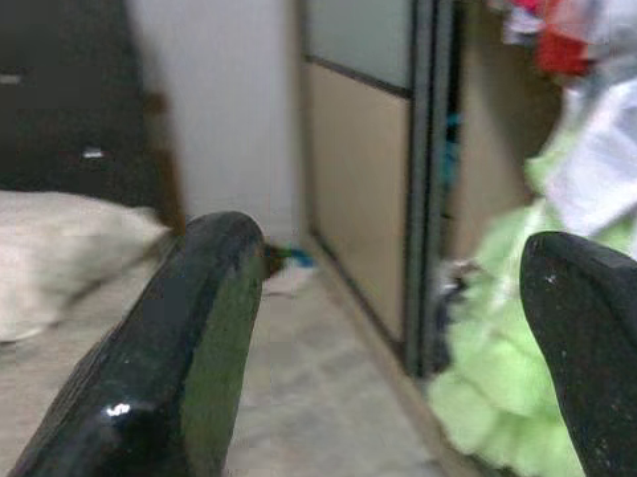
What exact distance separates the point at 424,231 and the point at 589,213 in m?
0.398

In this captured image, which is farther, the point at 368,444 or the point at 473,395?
the point at 368,444

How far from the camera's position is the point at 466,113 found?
3.243 ft

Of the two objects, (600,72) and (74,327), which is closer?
(600,72)

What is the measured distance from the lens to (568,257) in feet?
0.269

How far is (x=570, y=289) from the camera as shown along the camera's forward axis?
0.081 meters

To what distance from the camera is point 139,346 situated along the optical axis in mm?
64

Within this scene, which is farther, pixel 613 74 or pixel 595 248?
pixel 613 74

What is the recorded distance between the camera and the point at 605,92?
2.120 feet

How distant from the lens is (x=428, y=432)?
1105 mm

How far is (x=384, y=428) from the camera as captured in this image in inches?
44.93

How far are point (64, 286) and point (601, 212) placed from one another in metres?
0.805

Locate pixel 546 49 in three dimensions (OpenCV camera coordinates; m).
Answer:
(0.302, -0.250, 0.685)

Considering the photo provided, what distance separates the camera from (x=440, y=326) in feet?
3.516

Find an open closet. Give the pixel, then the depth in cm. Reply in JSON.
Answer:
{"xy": [428, 149], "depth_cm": 96.6}

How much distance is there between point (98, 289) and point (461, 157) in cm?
70.0

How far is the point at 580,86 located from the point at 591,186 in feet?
0.460

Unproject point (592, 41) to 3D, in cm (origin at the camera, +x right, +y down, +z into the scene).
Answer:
(34.2, -24.6, 64.0)
